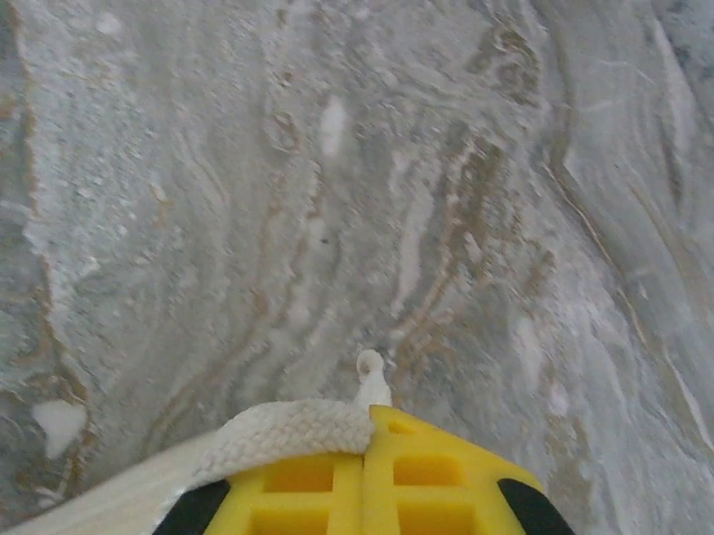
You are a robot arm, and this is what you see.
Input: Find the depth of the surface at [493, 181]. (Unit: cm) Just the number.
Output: 24.4
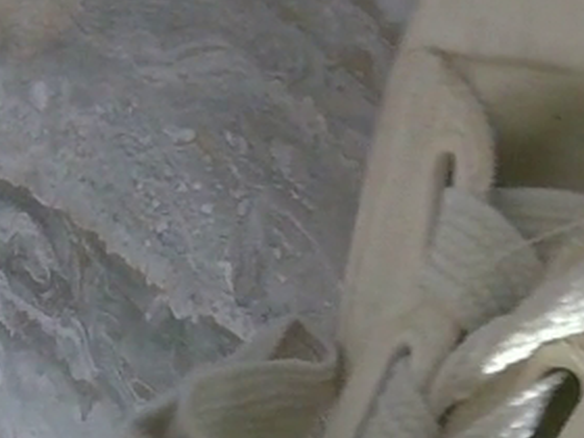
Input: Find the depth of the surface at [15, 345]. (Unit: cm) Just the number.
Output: 33.3
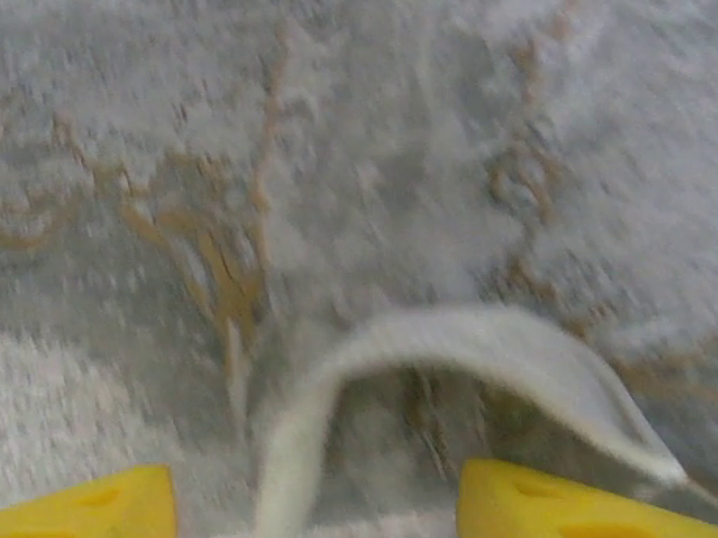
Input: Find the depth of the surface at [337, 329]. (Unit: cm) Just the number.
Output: 10.0
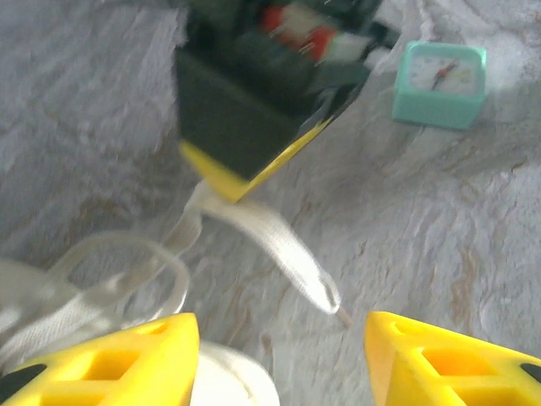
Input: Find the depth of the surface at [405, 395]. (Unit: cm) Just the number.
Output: 6.5
